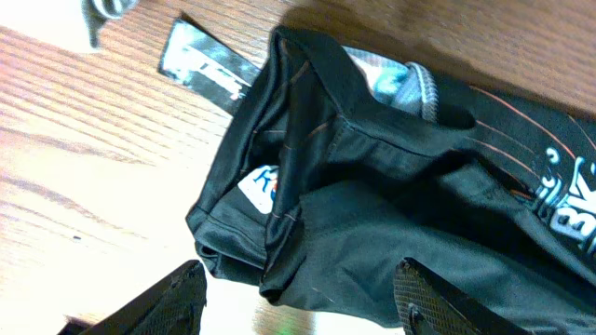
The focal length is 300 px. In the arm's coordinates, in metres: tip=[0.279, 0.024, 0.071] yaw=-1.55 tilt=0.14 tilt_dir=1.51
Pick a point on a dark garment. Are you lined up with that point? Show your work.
Dark garment: pixel (402, 186)
Where the gripper would land: (312, 202)
Gap right in the image ≈ 0.041 m
Gap up in the image ≈ 0.003 m
Image right, in the arm's axes = (cos(yaw), sin(yaw)) = (cos(-1.55), sin(-1.55)) = (0.021, -1.000)
Image up, in the arm's axes = (-sin(yaw), cos(yaw)) = (1.000, 0.021)
Move = gap right × image right + gap up × image up = 0.041 × (0.021, -1.000) + 0.003 × (1.000, 0.021) = (0.004, -0.041) m
Target = tip + move = (0.279, 0.024) + (0.004, -0.041) = (0.283, -0.017) m
Distance to move = √(0.004² + (-0.041)²) = 0.041 m
Lined up (within 0.02 m)? 0.041 ≥ 0.02, so no
